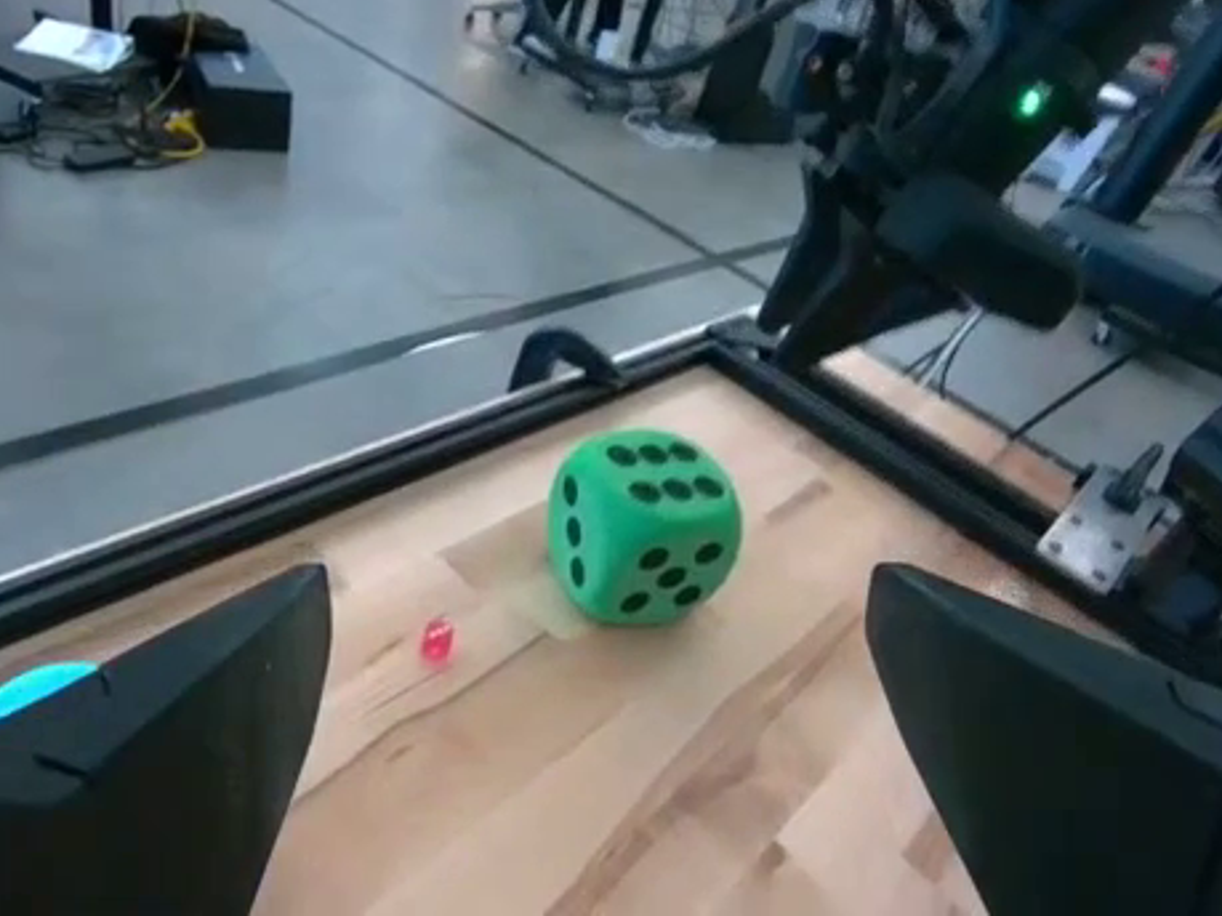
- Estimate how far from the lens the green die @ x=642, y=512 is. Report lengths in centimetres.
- about 42.4 centimetres
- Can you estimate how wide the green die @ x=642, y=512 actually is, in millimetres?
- about 102 millimetres
